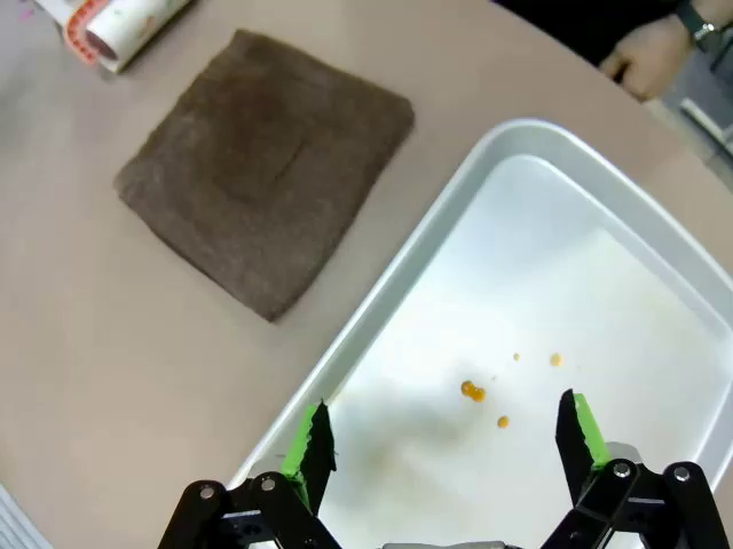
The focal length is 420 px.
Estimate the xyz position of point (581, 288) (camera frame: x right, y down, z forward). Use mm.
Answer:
(144, 1, 246)

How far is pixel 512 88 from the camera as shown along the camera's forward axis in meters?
0.271

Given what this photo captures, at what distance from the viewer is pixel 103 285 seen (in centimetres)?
25.3

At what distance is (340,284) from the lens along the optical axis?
24.9cm

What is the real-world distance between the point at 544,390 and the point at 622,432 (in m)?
0.070

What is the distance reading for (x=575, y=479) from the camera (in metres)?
0.095

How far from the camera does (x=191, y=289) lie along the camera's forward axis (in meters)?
0.251

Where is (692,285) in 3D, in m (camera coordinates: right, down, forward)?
(0.250, -0.001, 0.244)

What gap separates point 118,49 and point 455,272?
0.304 metres

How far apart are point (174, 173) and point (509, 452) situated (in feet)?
0.918

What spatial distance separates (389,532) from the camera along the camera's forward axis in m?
0.224

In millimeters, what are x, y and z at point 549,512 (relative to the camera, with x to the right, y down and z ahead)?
(122, 146, 223)

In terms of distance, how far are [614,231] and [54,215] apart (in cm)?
41.7

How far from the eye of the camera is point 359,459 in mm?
232

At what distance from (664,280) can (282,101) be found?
299mm

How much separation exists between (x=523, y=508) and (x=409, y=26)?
0.354 meters

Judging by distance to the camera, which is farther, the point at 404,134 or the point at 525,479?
the point at 404,134

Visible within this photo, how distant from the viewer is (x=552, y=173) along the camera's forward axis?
0.259 m

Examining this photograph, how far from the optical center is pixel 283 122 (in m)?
0.259
